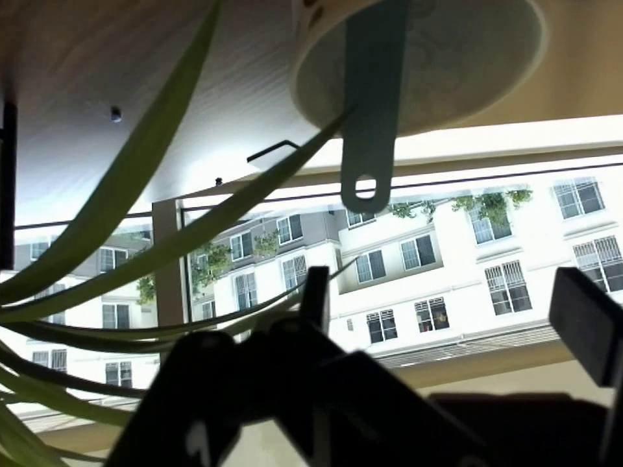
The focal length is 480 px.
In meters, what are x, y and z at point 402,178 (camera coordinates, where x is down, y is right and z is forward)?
(-0.119, 0.195, 1.009)

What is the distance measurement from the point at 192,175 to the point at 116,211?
0.318 meters

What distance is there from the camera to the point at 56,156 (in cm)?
43.3

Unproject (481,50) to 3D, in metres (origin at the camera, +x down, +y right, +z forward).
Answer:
(-0.074, 0.069, 0.187)

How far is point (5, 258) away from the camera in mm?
320

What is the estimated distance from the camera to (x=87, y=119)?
37.9 centimetres

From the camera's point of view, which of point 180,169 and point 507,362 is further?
point 507,362

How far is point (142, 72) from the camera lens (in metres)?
0.332

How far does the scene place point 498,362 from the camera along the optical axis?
842 millimetres

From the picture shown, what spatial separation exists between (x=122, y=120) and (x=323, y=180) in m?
0.639

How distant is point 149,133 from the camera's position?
0.556 feet

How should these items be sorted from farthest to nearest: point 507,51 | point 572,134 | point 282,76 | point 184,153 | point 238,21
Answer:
point 572,134, point 184,153, point 282,76, point 238,21, point 507,51

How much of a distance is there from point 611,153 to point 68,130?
44.64 inches

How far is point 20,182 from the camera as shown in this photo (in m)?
0.473

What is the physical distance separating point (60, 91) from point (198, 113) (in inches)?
3.67

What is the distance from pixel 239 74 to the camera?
340 millimetres

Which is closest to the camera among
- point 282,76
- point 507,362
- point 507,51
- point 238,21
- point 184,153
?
point 507,51

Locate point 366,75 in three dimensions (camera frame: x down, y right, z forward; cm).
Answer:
(-5.7, 2.0, 17.2)

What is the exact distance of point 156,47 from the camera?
0.309 meters

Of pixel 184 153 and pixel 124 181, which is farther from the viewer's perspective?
pixel 184 153

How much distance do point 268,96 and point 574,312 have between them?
288mm

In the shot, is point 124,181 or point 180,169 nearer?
point 124,181

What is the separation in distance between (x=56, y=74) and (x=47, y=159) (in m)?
0.131
